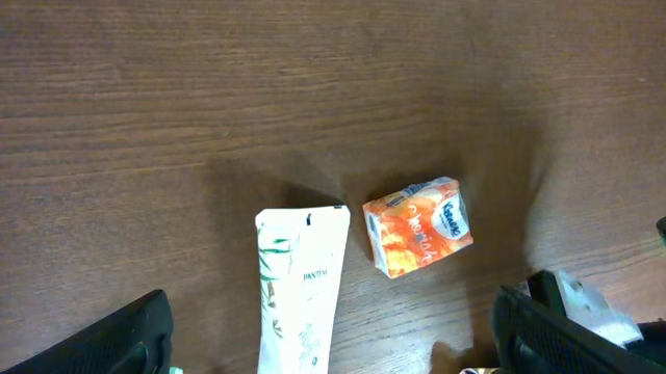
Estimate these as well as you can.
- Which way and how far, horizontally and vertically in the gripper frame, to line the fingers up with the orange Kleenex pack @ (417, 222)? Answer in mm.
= 59 right / 53 down
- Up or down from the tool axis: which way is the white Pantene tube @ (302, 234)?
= down
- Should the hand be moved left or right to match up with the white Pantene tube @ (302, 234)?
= left
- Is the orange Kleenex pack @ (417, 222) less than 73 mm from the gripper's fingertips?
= nope
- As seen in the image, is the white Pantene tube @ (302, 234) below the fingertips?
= nope
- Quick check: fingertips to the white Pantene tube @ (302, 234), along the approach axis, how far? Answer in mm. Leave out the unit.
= 103
